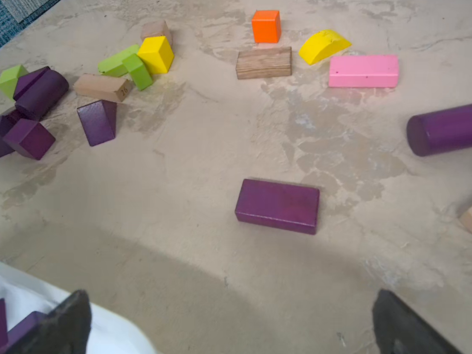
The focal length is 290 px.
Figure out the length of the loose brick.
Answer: ~2.3 in
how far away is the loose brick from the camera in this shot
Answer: ~8.3 in
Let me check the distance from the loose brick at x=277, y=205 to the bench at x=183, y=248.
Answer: ~3.2 in
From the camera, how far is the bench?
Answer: ~8.8 in
